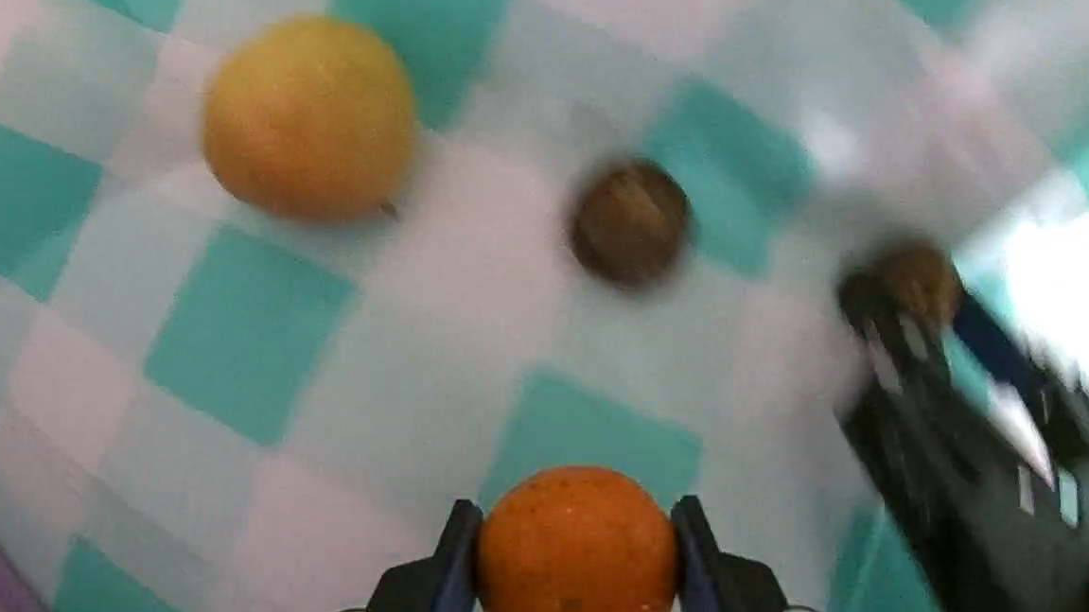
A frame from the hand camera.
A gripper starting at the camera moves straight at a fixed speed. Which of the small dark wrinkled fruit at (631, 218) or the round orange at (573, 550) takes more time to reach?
the small dark wrinkled fruit
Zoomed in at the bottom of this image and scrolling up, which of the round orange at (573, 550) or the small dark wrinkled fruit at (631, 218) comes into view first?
the round orange
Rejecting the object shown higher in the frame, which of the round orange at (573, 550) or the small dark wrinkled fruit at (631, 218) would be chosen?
the round orange
